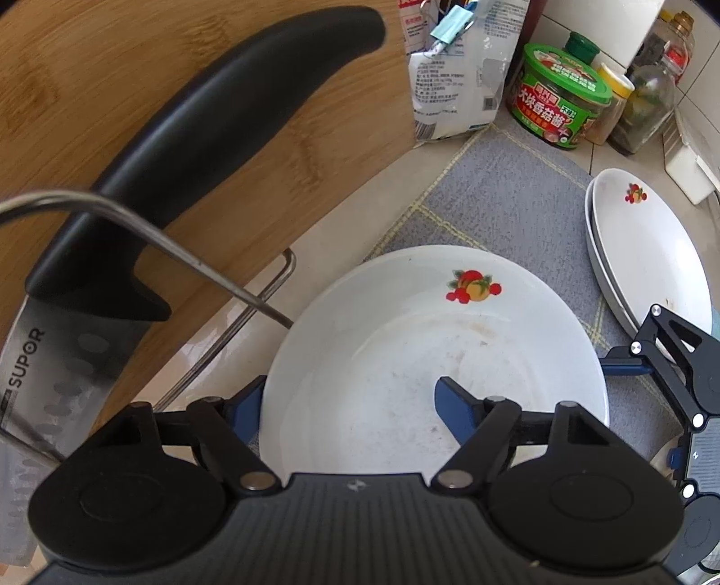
How far does the camera sit from the spot at (275, 160) (centimetres)? Leave out the unit. -> 11.1
Locate the grey mat and estimate the distance from the camera (centimetres). -> (504, 203), 23.1 cm
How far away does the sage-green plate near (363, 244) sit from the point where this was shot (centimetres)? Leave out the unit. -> not in the image
What depth would a depth sensor at the camera report for the spot at (149, 119) (centimetres)? Leave out the unit. -> 7.0
Please tell me the depth of the white plate near (405, 351) as seen from the camera. Answer in centimetres. Leave out the unit. -> 17.1
